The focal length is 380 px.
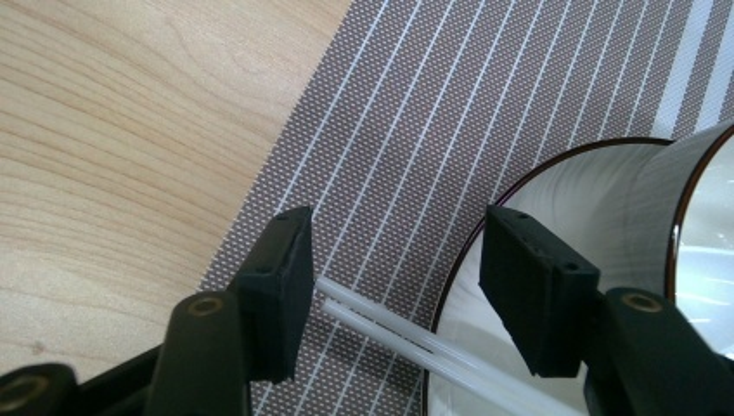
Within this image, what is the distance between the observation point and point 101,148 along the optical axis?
13.1 centimetres

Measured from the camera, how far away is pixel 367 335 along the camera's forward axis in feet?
0.443

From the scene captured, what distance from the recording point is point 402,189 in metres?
0.152

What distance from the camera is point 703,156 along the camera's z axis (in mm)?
93

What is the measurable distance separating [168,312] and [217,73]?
0.089m

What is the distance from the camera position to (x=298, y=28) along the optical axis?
0.494ft

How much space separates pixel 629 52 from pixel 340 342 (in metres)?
0.195

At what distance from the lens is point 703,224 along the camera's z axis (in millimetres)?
123

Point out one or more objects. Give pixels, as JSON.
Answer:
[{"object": "plate", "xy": [473, 259]}]

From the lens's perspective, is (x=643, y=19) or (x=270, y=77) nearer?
(x=270, y=77)

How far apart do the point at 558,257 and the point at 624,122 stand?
14.8 centimetres

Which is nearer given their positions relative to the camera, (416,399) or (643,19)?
(416,399)

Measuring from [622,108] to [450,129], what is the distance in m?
0.091

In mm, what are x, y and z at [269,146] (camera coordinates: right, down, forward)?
(-37, -24, 143)

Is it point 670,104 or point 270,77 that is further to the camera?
point 670,104

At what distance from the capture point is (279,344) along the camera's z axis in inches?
2.73

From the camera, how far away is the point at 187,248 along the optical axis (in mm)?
133

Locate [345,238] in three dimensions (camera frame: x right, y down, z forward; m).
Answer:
(-0.008, 0.011, 0.145)
